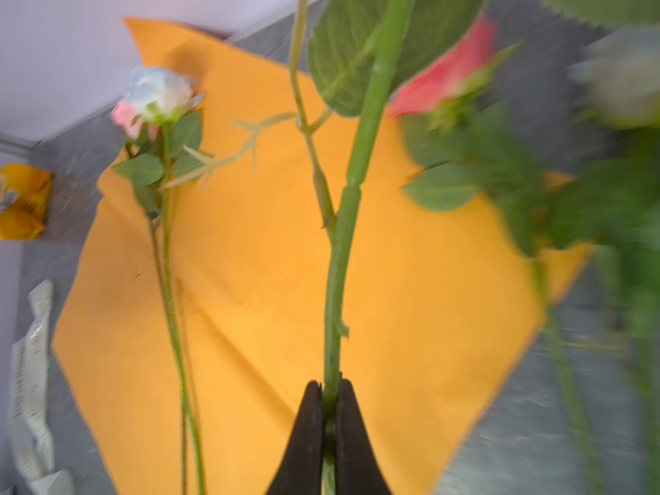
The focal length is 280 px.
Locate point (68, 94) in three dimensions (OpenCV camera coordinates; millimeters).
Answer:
(-446, -245, 458)

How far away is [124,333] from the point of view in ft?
1.31

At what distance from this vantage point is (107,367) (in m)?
0.41

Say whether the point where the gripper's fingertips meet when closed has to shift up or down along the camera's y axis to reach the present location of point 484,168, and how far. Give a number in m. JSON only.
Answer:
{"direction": "up", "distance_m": 0.098}

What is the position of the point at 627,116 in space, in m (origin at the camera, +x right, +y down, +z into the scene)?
(0.175, -0.072, 0.163)

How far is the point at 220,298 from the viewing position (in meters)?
0.32

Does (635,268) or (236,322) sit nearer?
(635,268)

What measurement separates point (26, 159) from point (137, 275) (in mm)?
509

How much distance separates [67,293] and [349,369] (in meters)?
0.54

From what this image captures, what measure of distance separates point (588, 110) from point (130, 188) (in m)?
0.52

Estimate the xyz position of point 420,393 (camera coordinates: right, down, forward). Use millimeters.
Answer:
(71, 106, 222)

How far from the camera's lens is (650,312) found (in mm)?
168

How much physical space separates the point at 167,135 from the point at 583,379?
457 millimetres

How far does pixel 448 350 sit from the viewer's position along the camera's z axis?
215mm

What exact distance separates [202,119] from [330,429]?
377 mm

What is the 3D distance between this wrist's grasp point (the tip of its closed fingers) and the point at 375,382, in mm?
158

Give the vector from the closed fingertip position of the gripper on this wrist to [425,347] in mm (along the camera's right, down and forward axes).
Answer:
(77, 26, 126)

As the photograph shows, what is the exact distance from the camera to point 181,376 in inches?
13.23

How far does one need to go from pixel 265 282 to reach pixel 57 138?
1.957ft

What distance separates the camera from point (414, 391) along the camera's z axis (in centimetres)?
22.4

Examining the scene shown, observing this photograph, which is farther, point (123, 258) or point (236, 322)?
point (123, 258)

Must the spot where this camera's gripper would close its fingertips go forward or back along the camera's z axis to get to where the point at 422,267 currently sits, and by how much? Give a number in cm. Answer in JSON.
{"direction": "forward", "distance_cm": 12.9}

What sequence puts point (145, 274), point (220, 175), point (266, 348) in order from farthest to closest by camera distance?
point (145, 274)
point (220, 175)
point (266, 348)

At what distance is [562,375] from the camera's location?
185 millimetres

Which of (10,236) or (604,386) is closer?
(604,386)

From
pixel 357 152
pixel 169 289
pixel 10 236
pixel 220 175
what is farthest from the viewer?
pixel 10 236

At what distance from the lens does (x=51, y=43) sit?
0.36 m
